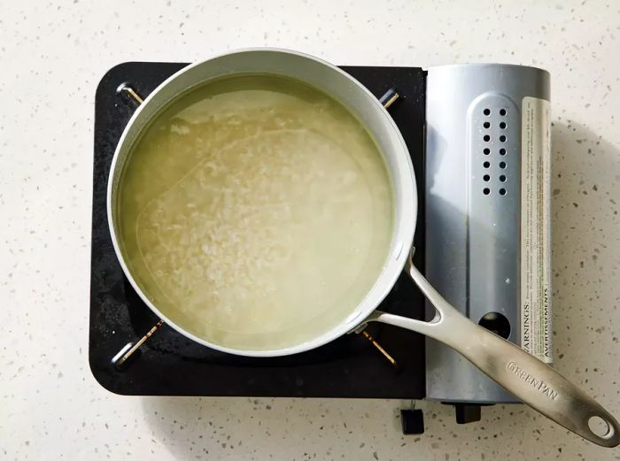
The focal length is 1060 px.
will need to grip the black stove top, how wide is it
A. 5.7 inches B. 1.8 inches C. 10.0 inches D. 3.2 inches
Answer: C
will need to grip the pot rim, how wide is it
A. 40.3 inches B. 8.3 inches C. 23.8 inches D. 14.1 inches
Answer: B
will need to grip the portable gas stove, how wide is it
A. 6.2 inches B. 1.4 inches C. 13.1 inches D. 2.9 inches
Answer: C
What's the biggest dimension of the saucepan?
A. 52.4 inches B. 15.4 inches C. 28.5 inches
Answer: B
